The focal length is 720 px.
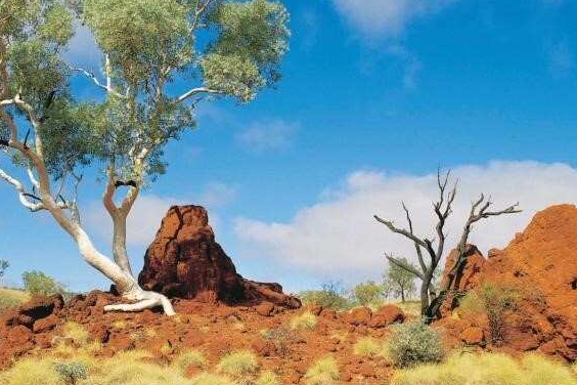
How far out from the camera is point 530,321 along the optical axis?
726 inches

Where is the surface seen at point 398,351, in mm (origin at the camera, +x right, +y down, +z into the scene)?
(2537, 3703, 16688)

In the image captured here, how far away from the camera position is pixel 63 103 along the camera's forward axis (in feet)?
82.4

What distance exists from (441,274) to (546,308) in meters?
5.99

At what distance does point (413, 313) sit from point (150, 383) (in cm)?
1507

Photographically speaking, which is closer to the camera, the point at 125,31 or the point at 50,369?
the point at 50,369

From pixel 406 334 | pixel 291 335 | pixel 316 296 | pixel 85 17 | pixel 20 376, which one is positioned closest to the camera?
pixel 20 376

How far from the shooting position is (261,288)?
28538 mm

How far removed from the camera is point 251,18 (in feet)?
84.8

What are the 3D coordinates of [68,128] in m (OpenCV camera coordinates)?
(-7.82, -2.26, 25.04)

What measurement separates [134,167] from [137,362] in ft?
30.2

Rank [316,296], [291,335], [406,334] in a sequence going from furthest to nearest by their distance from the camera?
[316,296] → [291,335] → [406,334]

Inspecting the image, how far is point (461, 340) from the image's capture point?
19.1m

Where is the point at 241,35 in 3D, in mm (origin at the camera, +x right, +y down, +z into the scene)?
(-1718, -5678, 26094)

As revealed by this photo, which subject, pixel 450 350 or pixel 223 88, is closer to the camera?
pixel 450 350

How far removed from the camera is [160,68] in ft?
81.0

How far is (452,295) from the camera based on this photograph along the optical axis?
21663 millimetres

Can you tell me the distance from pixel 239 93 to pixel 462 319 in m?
10.7

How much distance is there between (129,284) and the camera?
78.3ft

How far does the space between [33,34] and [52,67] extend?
1.24 meters

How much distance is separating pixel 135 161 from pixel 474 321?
12.2 meters

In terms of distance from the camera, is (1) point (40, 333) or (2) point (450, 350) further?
(1) point (40, 333)

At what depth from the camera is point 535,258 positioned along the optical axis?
61.2 ft
